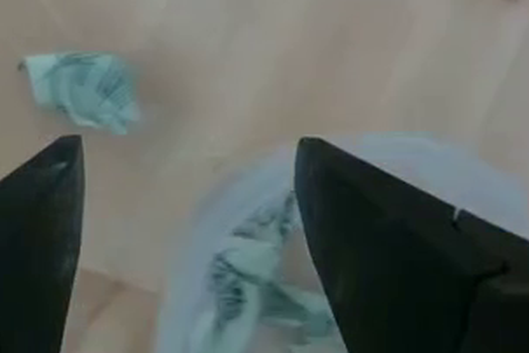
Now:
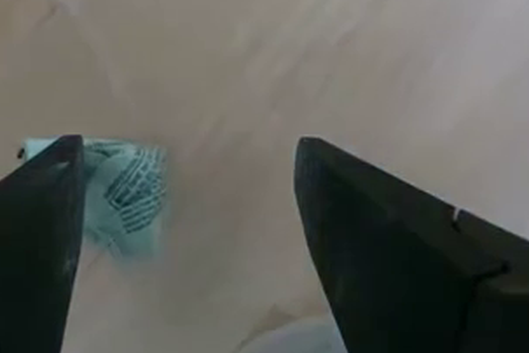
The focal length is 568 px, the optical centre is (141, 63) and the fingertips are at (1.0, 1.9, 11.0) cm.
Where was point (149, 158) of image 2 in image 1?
[119, 61]
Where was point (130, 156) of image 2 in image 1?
[109, 61]
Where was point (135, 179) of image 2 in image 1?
[114, 74]
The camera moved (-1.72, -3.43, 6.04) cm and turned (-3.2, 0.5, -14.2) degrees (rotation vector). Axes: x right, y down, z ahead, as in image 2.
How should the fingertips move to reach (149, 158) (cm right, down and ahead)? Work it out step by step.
In image 1: (119, 61)
Lens distortion: small
Corrected for the turn = (119, 61) rotated by (3.2, -0.5, 14.2) degrees = (119, 24)
Shift in y = 24 − 158 = -134 px
Pixels from centre = 24 − 63 = -39 px
Depth = (focal length × move down − pixels from centre × move ahead) / shift = (568 × (-3.43) − (-39) × 6.04) / (-134) = (-1948.24 − (-235.56)) / (-134) = -1712.68 / (-134) = 12.8 cm
Right of the camera = (x − centre x) × depth / focal length = (149 − 141) × 12.8 / 568 = 0.2 cm
Down from the camera = (y − centre y) × depth / focal length = (158 − 63) × 12.8 / 568 = 2.1 cm
Offset = (right, down, depth) − fingertips = (0.2, 2.1, 12.8) − (1.0, 1.9, 11.0) = (-0.8, 0.2, 1.8) cm
Is that point where the fingertips would close? no
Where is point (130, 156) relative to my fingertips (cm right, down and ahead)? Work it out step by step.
In image 1: (109, 61)
Lens distortion: small
Corrected for the turn = (109, 61) rotated by (3.2, -0.5, 14.2) degrees = (109, 21)
Shift in y = 21 − 156 = -135 px
Pixels from centre = 21 − 63 = -42 px
Depth = (focal length × move down − pixels from centre × move ahead) / shift = (568 × (-3.43) − (-42) × 6.04) / (-135) = (-1948.24 − (-253.68)) / (-135) = -1694.56 / (-135) = 12.6 cm
Right of the camera = (x − centre x) × depth / focal length = (130 − 141) × 12.6 / 568 = -0.2 cm
Down from the camera = (y − centre y) × depth / focal length = (156 − 63) × 12.6 / 568 = 2.1 cm
Offset = (right, down, depth) − fingertips = (-0.2, 2.1, 12.6) − (1.0, 1.9, 11.0) = (-1.2, 0.2, 1.6) cm
Is that point where the fingertips would close? maybe
